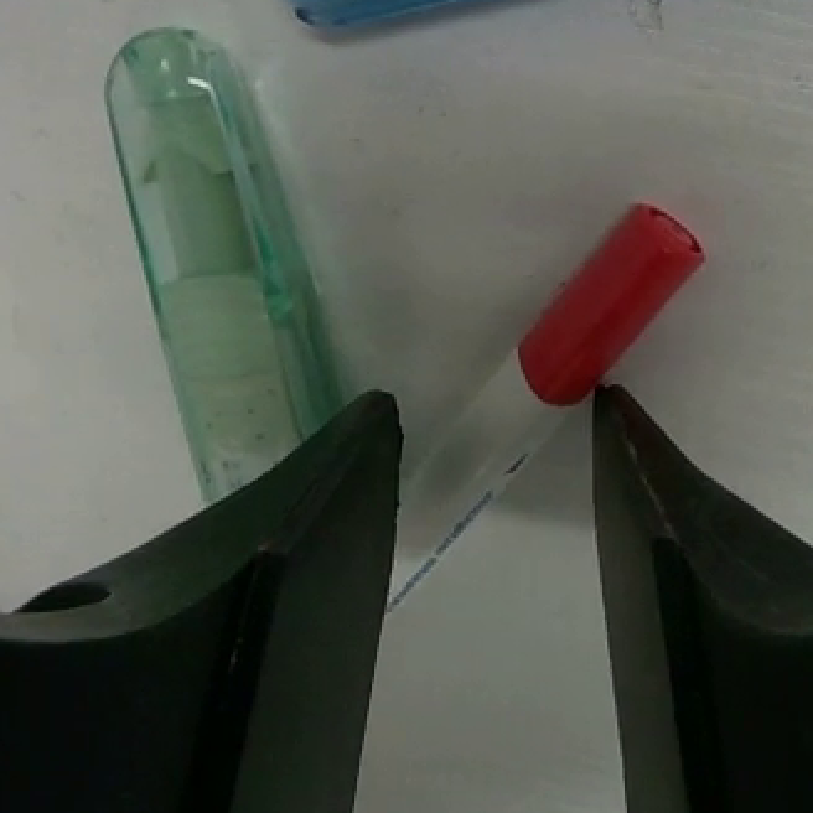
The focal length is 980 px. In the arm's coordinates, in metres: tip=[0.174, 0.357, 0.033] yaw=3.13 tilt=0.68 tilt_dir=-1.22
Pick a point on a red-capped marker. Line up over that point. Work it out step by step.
Red-capped marker: pixel (650, 251)
Going straight down, the gripper lands at: (507, 396)
Gap right in the image ≈ 0.024 m
Gap up in the image ≈ 0.026 m
Image right, in the arm's axes = (cos(yaw), sin(yaw)) = (cos(3.13), sin(3.13)) = (-1.000, 0.012)
Image up, in the arm's axes = (-sin(yaw), cos(yaw)) = (-0.012, -1.000)
Move = gap right × image right + gap up × image up = 0.024 × (-1.000, 0.012) + 0.026 × (-0.012, -1.000) = (-0.024, -0.026) m
New position = tip + move = (0.174, 0.357) + (-0.024, -0.026) = (0.150, 0.331) m
Distance to move = √((-0.024)² + (-0.026)²) = 0.035 m
Already lined up (within 0.02 m)? 0.035 ≥ 0.02, so no
